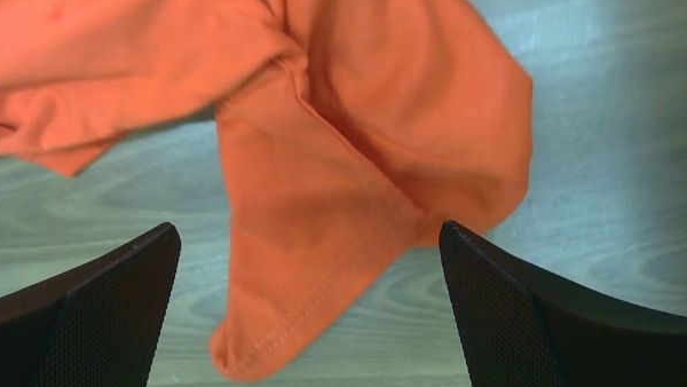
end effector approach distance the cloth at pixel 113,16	8cm
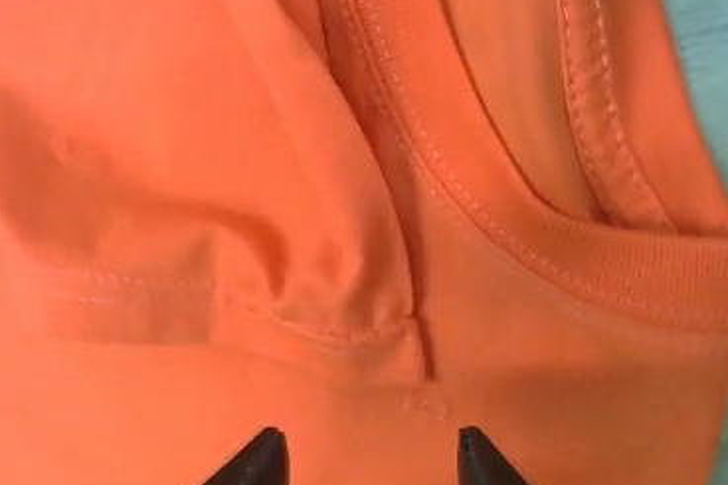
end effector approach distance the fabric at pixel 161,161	10cm
